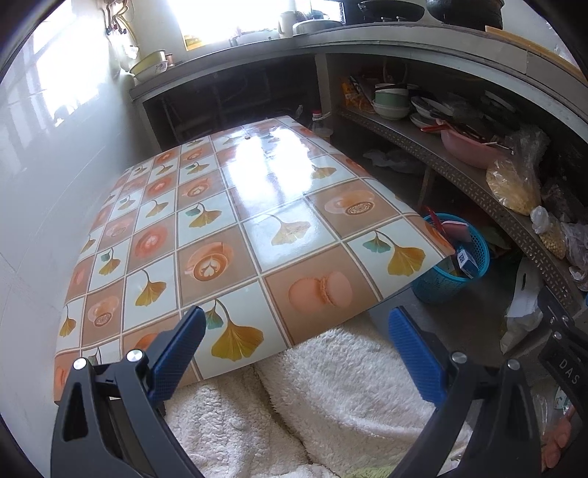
### Camera-to-patterned table seen at column 235, row 228 range? Answer in a sentence. Write None for anything that's not in the picture.
The camera is separated from the patterned table seen at column 235, row 228 by 29.0 cm.

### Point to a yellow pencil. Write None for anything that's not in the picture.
None

